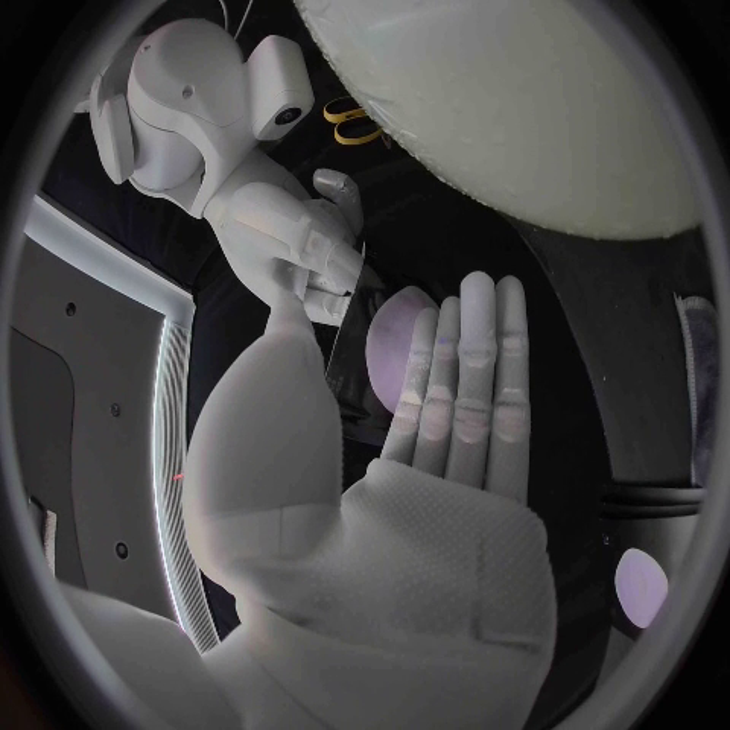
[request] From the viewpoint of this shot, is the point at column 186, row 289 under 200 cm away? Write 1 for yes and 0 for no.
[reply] 1
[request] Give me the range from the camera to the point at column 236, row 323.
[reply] About 89.6 cm.
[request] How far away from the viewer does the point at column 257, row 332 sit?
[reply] Estimated at 81.8 cm.
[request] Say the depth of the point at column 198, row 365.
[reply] About 100.6 cm from the camera.
